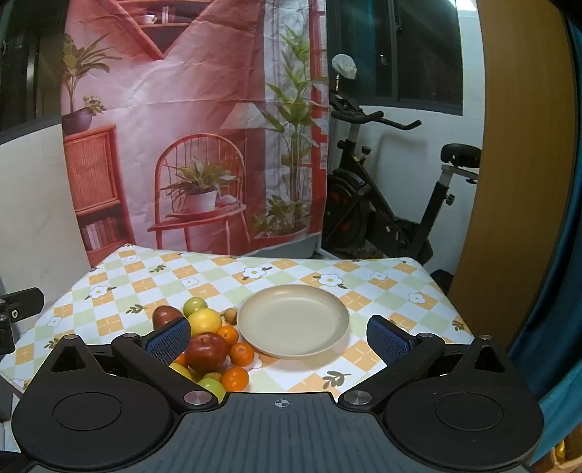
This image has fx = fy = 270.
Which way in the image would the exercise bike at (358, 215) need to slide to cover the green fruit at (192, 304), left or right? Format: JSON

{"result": "left"}

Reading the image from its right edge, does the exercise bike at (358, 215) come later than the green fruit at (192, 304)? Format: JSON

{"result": "no"}

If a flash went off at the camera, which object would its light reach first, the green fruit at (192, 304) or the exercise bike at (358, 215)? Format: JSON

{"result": "the green fruit"}

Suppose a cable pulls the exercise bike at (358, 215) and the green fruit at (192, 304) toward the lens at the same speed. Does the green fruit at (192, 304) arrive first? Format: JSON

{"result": "yes"}

